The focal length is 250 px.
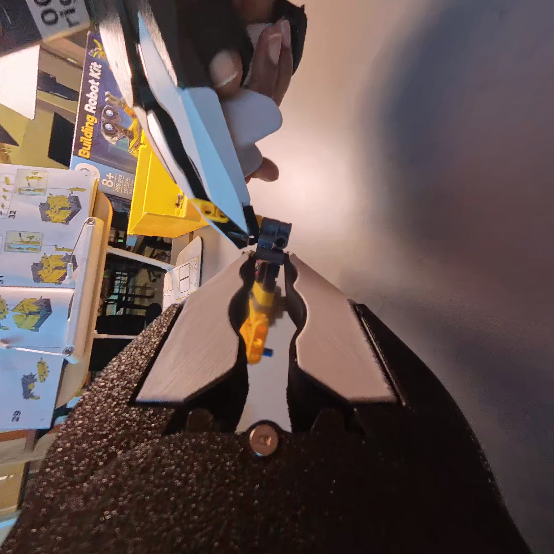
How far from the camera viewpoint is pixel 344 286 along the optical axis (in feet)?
0.59

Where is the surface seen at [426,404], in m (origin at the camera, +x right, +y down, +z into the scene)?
(0.038, 0.032, 0.063)

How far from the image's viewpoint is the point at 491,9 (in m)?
0.13

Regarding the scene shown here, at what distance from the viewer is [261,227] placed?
0.13 metres

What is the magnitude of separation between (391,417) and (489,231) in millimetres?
106

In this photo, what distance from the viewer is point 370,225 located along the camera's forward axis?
0.557 ft

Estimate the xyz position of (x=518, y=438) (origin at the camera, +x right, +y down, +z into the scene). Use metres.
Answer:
(0.096, 0.064, 0.100)

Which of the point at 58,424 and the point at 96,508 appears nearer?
the point at 96,508

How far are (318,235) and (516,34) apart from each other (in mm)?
141

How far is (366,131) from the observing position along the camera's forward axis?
183 mm

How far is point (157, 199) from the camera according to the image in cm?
60.2

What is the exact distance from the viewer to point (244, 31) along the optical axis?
12.3 cm

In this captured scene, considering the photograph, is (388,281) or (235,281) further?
(388,281)

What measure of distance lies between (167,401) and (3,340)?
16.80 inches

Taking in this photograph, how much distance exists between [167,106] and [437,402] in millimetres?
160

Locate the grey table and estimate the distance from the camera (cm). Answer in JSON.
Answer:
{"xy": [344, 184], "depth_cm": 19.3}

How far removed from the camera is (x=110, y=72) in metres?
0.54

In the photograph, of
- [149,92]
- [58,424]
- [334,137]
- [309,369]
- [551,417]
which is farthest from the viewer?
[58,424]
